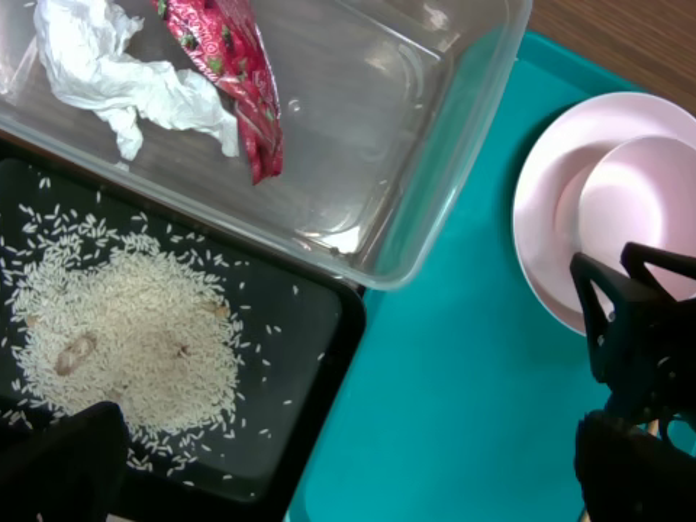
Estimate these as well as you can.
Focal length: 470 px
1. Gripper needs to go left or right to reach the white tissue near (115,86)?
Left.
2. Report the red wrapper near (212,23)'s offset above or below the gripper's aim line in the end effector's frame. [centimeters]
Up by 7.7 cm.
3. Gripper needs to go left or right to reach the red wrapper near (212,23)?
Left.
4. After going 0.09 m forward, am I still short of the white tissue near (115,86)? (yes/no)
Yes.
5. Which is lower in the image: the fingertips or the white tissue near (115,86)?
The fingertips.
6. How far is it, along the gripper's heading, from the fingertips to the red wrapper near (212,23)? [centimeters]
24.5 cm.
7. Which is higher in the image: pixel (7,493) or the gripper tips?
The gripper tips.
